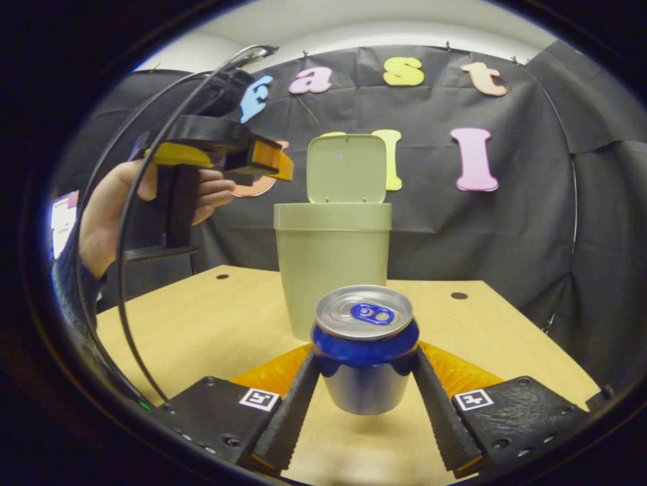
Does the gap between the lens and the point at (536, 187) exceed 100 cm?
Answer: No
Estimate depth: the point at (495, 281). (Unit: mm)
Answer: About 618 mm
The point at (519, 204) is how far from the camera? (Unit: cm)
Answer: About 52.8 cm
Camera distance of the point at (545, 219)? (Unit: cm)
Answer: About 47.2 cm
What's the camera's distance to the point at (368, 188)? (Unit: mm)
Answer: About 485 mm
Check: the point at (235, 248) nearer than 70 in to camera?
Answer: Yes
